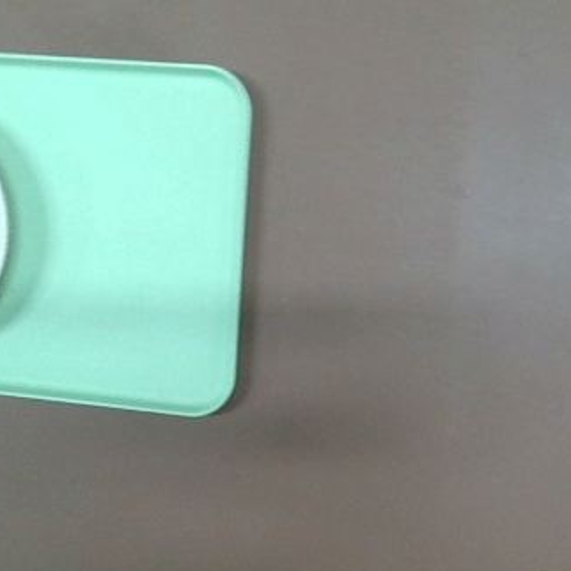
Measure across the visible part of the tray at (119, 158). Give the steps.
Real size ≈ 26.7 cm
Opposite edges: (12, 395), (32, 57)
Size in the image = √((32 − 12)² + (395 − 57)²) = 339 px
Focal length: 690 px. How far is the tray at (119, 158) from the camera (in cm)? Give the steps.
Depth = focal length × real size / size in the image = 690 × 26.7 / 339 = 54.3 cm
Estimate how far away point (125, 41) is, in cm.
51.7
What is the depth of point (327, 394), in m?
0.533
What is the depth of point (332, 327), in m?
0.526
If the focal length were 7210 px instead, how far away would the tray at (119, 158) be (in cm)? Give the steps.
Depth = focal length × real size / size in the image = 7210 × 26.7 / 339 = 567.9 cm
